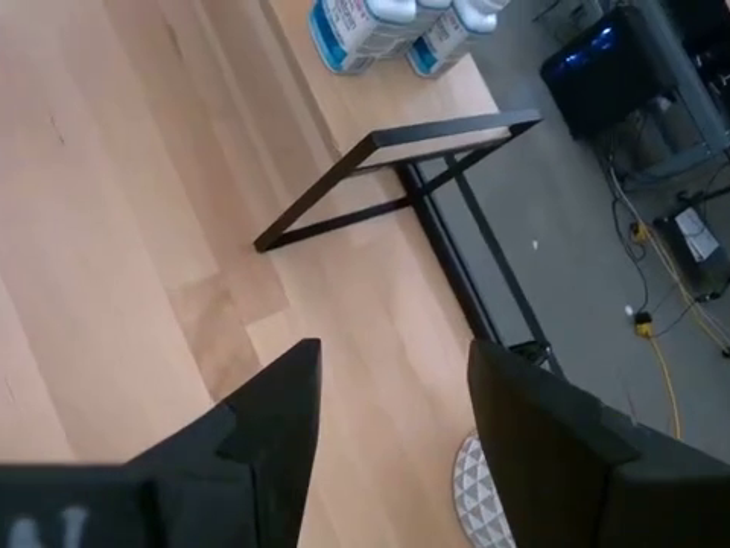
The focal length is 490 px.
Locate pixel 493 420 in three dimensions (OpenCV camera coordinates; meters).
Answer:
(0.024, 0.028, 0.094)

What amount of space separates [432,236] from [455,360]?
0.445 ft

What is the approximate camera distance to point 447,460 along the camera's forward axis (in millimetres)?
468

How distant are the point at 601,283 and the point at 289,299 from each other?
2.295m

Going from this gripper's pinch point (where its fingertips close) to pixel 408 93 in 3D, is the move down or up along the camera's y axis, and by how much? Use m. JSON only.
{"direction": "up", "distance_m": 0.155}

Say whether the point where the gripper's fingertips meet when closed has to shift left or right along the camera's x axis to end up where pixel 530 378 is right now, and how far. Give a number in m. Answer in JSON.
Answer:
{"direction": "right", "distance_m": 0.020}

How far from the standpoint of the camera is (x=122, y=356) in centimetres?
33.9

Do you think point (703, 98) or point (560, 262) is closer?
point (560, 262)

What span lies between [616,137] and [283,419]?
330.5 centimetres

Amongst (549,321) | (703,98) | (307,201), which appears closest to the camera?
(307,201)

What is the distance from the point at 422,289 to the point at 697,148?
283.8 cm

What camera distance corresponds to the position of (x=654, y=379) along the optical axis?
93.86 inches

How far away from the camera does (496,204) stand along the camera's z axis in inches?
82.52

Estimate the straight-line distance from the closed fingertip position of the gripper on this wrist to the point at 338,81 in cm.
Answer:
27.3

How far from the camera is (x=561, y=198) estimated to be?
2.431 m

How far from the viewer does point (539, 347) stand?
0.549 metres

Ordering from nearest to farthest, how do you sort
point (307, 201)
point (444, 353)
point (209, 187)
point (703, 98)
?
point (307, 201) < point (209, 187) < point (444, 353) < point (703, 98)

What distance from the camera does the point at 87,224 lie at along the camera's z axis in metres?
0.354

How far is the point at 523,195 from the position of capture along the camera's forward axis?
2237 millimetres

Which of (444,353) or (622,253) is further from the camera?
(622,253)

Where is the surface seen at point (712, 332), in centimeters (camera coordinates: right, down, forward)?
(203.3, 34.2, 289.9)

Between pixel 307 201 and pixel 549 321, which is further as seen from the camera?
pixel 549 321

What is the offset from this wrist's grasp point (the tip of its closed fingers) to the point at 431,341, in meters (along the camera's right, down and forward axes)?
(0.058, 0.050, 0.394)

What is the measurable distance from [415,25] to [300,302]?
23.6 centimetres

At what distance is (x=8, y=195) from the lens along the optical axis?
1.086ft

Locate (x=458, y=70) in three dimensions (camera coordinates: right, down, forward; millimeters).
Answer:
(81, -176, 429)
